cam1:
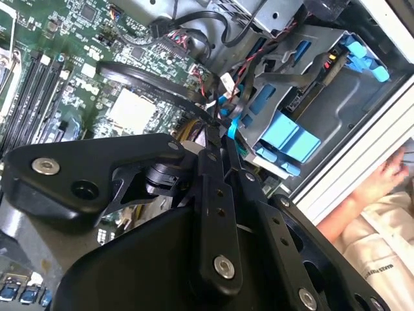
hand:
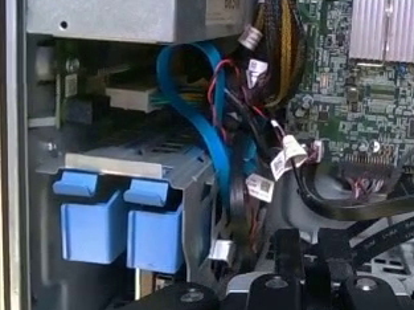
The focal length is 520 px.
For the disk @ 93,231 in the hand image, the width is 2.7 centimetres.
